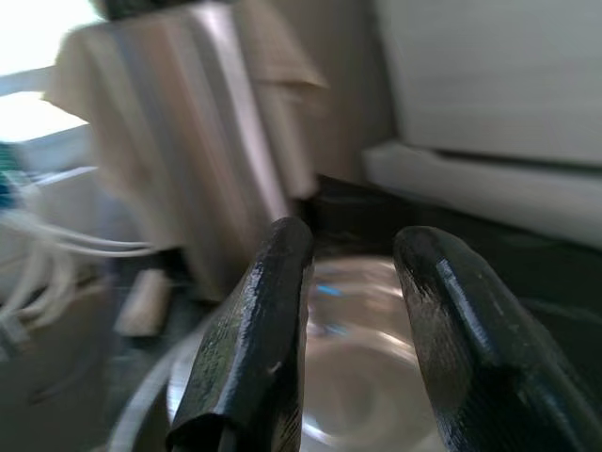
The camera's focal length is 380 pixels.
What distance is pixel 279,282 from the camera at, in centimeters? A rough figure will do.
~7 centimeters
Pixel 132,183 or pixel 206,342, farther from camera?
pixel 132,183
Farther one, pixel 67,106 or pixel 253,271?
pixel 67,106
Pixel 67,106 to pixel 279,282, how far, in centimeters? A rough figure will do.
~40 centimeters
